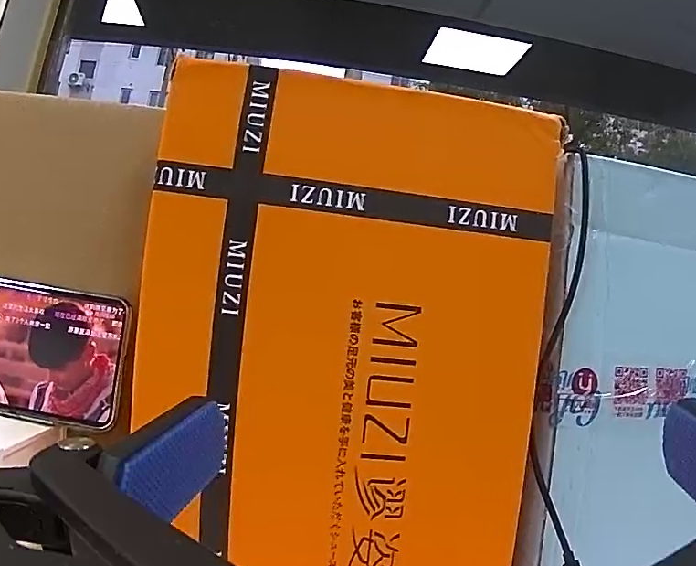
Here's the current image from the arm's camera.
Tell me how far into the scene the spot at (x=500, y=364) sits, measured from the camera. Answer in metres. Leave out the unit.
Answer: 0.359
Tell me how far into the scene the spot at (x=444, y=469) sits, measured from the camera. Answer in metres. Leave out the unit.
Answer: 0.355
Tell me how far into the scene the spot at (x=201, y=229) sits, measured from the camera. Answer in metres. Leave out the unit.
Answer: 0.339
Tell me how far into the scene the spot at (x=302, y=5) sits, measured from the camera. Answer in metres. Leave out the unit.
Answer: 3.802
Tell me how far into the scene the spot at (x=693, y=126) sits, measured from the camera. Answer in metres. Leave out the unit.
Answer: 3.695
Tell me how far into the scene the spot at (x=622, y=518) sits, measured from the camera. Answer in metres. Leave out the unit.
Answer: 0.385
